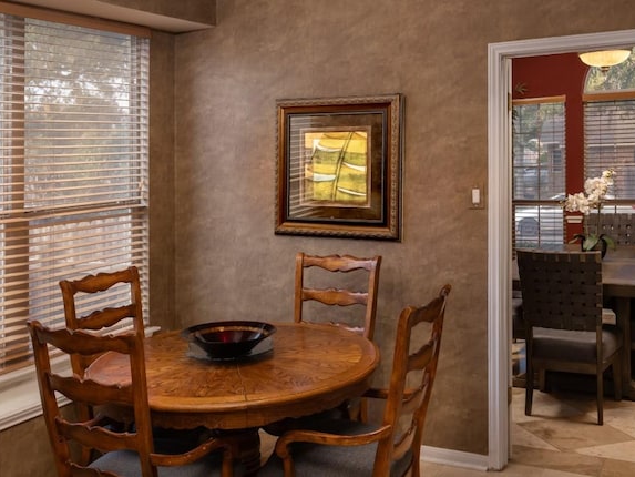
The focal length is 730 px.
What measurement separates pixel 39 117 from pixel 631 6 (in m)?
2.79

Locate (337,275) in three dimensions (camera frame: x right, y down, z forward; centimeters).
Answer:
(11, 20, 398)

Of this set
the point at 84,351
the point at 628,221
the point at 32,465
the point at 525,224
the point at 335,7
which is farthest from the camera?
the point at 525,224

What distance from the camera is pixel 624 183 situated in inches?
291

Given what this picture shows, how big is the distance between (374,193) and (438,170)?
36 cm

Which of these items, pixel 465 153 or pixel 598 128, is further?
pixel 598 128

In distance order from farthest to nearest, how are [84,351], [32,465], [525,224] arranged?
[525,224] > [32,465] > [84,351]

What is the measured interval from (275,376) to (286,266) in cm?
156

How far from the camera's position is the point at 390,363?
12.7 feet

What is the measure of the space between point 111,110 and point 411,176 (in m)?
1.66

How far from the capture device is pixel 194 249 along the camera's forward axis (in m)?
4.36

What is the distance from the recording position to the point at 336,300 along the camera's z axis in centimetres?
360

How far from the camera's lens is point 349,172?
3.90 m

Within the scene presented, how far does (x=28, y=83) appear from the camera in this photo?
349cm

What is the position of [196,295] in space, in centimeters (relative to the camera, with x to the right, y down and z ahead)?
(-72, 34, 437)

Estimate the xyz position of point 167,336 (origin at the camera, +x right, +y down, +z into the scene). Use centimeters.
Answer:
(-65, 43, 319)

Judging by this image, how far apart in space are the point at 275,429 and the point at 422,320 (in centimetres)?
93

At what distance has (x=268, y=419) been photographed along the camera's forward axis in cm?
235

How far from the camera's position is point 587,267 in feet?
13.5

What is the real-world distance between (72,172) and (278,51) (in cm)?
128

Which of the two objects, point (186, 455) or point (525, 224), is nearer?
point (186, 455)

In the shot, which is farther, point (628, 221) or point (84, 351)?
point (628, 221)

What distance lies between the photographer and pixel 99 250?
391 centimetres
